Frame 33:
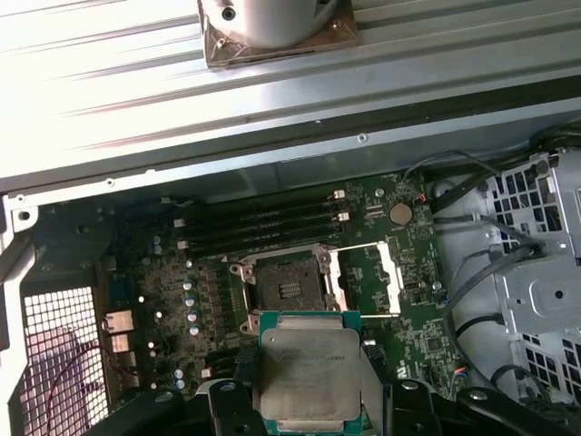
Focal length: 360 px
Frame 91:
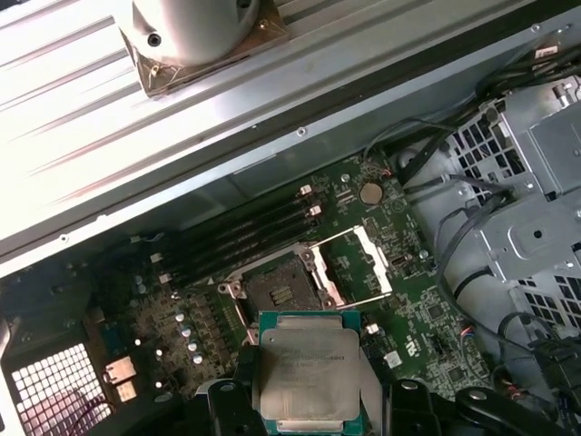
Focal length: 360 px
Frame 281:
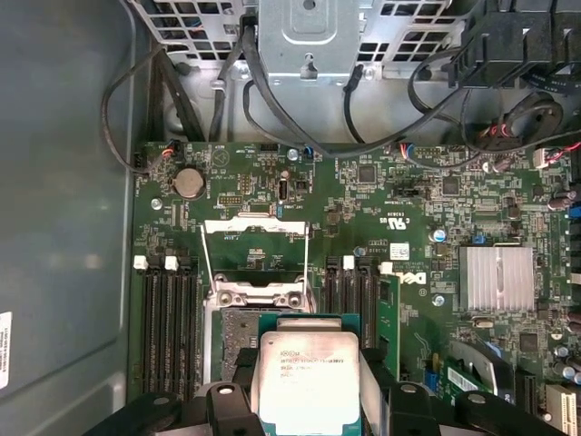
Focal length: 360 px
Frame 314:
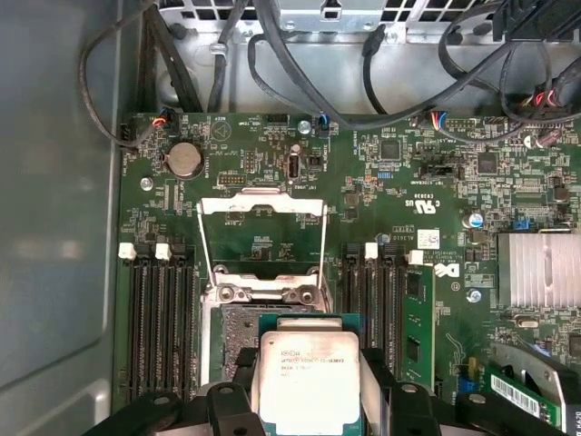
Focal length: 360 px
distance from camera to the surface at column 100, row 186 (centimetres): 20.0
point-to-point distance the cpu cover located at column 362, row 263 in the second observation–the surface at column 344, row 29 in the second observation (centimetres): 24.3
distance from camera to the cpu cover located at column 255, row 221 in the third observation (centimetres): 24.6
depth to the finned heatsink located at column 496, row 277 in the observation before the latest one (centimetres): 23.3
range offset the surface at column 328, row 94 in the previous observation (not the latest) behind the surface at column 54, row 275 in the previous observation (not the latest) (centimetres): 9.4
